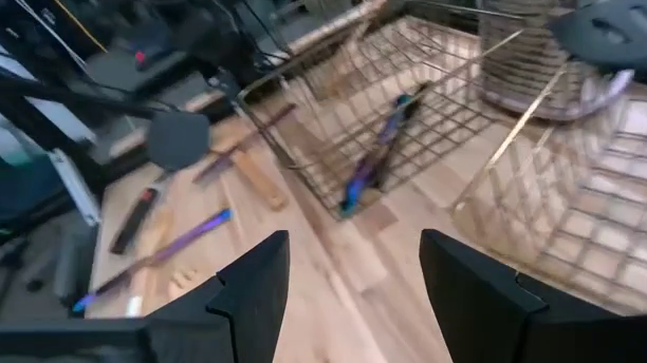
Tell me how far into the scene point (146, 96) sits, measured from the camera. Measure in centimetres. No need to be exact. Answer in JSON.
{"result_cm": 93}
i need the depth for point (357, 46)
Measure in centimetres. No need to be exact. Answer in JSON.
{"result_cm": 70}
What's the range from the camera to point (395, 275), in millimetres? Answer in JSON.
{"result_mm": 334}
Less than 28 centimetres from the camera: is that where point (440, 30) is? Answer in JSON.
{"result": false}
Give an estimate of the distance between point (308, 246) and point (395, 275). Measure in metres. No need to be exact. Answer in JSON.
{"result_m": 0.11}
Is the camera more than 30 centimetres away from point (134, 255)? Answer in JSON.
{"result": true}
